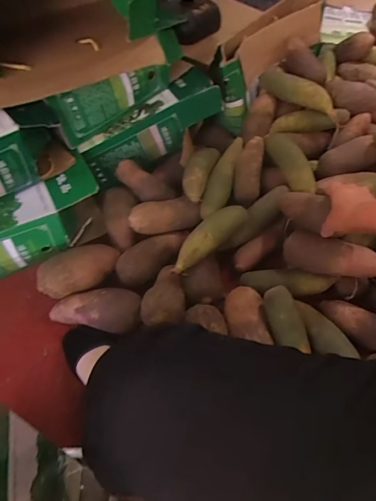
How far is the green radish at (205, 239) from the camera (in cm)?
72.4
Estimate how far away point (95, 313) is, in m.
0.65
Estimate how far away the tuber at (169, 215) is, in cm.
77.9
